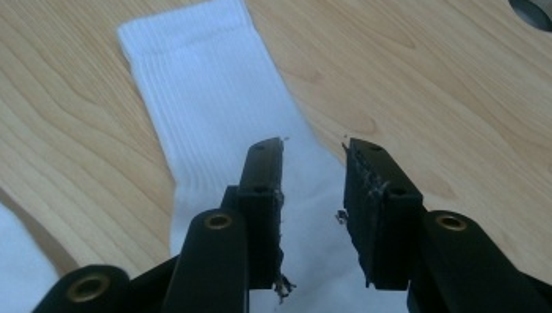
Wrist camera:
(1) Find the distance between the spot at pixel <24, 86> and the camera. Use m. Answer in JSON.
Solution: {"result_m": 0.167}
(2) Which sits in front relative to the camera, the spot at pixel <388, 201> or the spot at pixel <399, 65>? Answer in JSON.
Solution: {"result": "spot at pixel <388, 201>"}
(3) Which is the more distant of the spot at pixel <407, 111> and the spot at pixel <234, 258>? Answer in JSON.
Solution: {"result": "spot at pixel <407, 111>"}
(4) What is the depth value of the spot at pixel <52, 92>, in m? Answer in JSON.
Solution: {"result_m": 0.168}
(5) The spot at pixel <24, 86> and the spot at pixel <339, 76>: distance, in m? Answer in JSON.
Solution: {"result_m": 0.161}
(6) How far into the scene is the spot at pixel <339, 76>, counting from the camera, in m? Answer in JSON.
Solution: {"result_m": 0.191}
